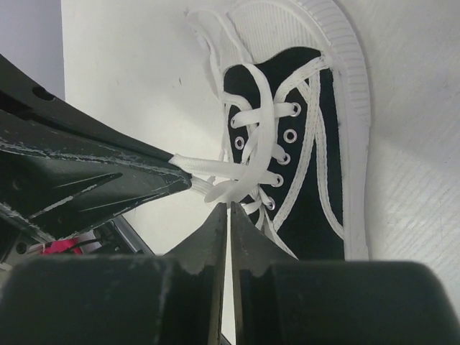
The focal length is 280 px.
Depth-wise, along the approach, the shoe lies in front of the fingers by 7 centimeters.
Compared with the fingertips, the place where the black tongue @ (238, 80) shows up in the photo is higher.
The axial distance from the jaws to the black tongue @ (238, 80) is 9 centimeters.
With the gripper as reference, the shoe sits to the right.
